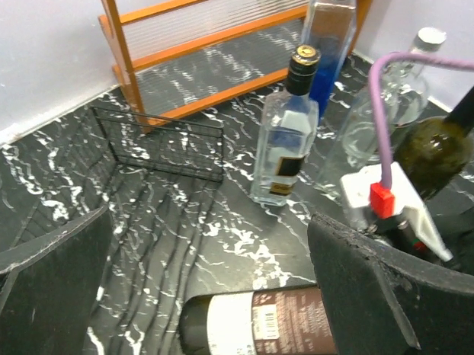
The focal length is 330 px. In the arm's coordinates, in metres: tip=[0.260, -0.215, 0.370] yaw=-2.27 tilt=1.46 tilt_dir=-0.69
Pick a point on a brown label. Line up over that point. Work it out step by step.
Brown label: pixel (291, 330)
Spot straight below the gripper: (211, 312)
Gap right in the image: about 0.075 m
Gap up in the image: about -0.021 m
Image right, in the arm's axes = (cos(yaw), sin(yaw)) = (cos(-2.27), sin(-2.27)) = (-0.644, -0.765)
Image up, in the arm's axes = (-sin(yaw), cos(yaw)) = (0.765, -0.644)
Move = gap right * image right + gap up * image up = 0.075 * (-0.644, -0.765) + (-0.021) * (0.765, -0.644) = (-0.064, -0.044) m
New position = tip + move = (0.260, -0.215) + (-0.064, -0.044) = (0.196, -0.259) m
Distance to move = sqrt((-0.064)^2 + (-0.044)^2) = 0.078 m
Lined up to begin with (within 0.02 m)? 0.078 >= 0.02, so no
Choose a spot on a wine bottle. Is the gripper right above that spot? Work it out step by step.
Wine bottle: pixel (435, 151)
Spot straight below the gripper: (211, 312)
Gap right in the image: about 0.248 m
Gap up in the image: about 0.155 m
Image right, in the arm's axes = (cos(yaw), sin(yaw)) = (cos(-2.27), sin(-2.27)) = (-0.644, -0.765)
Image up, in the arm's axes = (-sin(yaw), cos(yaw)) = (0.765, -0.644)
Move = gap right * image right + gap up * image up = 0.248 * (-0.644, -0.765) + 0.155 * (0.765, -0.644) = (-0.041, -0.290) m
New position = tip + move = (0.260, -0.215) + (-0.041, -0.290) = (0.219, -0.505) m
Distance to move = sqrt((-0.041)^2 + (-0.290)^2) = 0.293 m
Lined up (within 0.02 m)? 0.293 >= 0.02, so no
